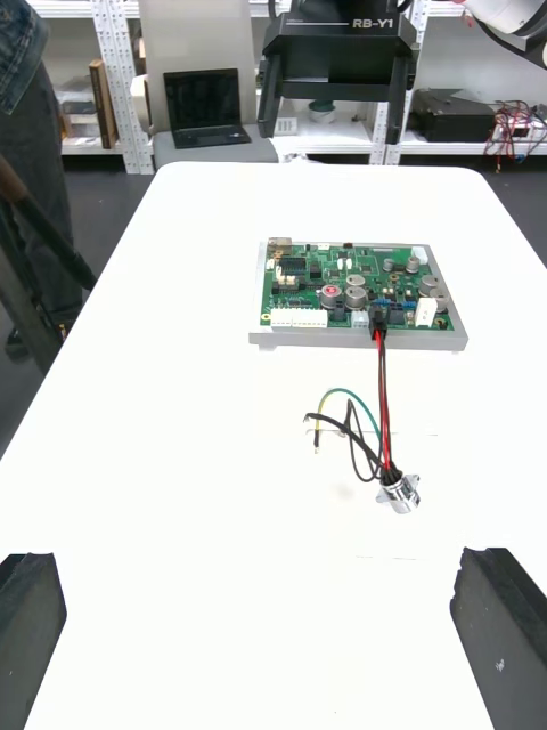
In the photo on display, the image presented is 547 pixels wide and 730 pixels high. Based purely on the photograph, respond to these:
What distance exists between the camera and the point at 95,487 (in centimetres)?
46.6

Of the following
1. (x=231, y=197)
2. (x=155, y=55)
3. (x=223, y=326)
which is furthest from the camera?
(x=155, y=55)

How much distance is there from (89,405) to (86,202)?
6.762 feet

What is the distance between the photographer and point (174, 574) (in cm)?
40.4

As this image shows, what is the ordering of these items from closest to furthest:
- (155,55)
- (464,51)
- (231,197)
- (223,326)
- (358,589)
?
(358,589)
(223,326)
(231,197)
(155,55)
(464,51)

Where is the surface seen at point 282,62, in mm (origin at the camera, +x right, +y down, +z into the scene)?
(10, -247, 362)

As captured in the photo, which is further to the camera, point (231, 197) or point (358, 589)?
point (231, 197)

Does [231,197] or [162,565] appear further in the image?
[231,197]

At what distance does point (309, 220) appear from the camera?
85.0cm

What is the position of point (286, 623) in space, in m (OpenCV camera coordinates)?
(0.014, 0.220, 0.375)

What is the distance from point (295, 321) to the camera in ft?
1.362

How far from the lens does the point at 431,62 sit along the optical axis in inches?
99.54

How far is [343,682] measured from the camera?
34.3 centimetres

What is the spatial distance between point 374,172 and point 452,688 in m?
0.971

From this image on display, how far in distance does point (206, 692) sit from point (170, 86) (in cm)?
197.6

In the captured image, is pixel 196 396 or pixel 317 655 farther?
pixel 196 396

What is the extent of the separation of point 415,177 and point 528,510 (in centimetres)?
79.9

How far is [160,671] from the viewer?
0.349 meters

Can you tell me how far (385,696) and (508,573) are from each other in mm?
337

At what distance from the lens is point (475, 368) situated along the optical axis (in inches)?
22.92

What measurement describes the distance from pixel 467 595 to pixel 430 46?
10.248 ft

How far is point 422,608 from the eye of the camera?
15.06 inches

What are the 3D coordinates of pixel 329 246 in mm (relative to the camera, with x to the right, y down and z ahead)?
(69, -134, 515)
